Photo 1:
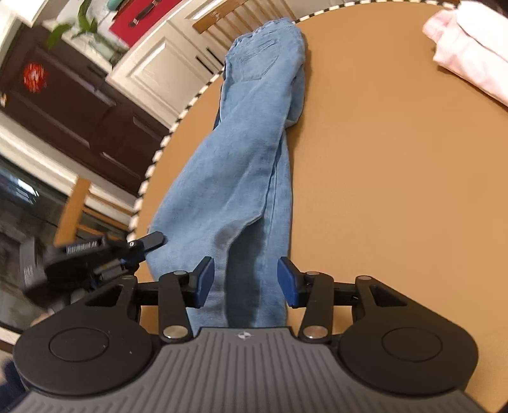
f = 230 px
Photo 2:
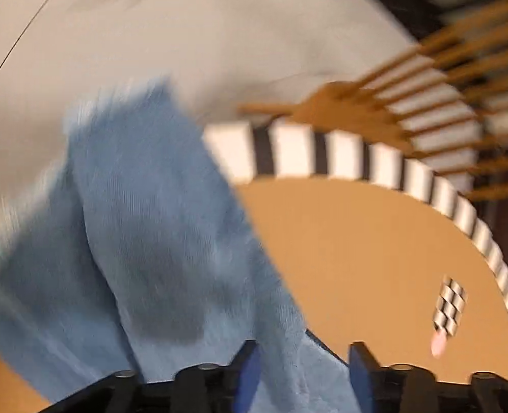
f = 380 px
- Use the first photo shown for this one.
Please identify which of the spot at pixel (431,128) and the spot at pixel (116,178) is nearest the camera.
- The spot at pixel (431,128)
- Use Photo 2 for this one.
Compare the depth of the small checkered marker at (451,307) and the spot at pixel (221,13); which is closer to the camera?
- The small checkered marker at (451,307)
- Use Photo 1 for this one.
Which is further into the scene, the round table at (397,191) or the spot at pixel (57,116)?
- The spot at pixel (57,116)
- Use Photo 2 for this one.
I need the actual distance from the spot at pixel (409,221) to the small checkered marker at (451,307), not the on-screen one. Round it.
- About 16 cm
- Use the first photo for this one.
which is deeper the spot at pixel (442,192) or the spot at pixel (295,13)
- The spot at pixel (295,13)
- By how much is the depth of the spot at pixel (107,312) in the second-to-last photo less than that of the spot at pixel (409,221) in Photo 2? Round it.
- 35 cm
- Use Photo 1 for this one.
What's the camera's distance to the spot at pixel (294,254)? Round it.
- About 24 cm
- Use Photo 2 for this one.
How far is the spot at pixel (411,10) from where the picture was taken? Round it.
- About 160 cm
